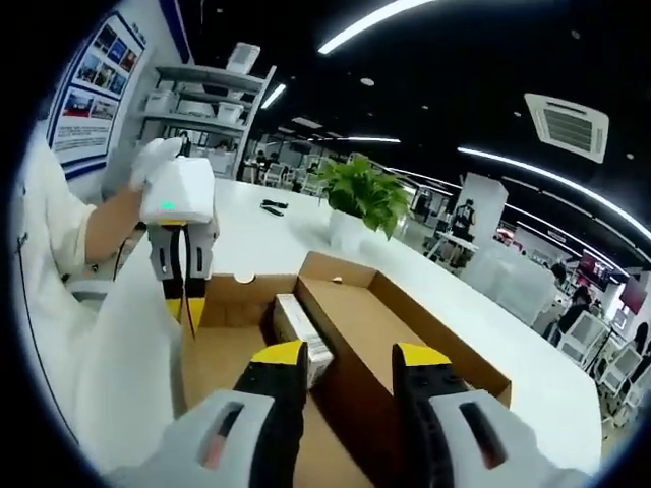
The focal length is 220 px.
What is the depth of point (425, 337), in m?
0.284
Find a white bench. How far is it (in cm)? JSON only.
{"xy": [478, 336], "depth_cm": 45.9}
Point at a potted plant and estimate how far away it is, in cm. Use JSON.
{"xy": [368, 198], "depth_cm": 68.2}
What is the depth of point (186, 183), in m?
0.137
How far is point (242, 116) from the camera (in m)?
2.621
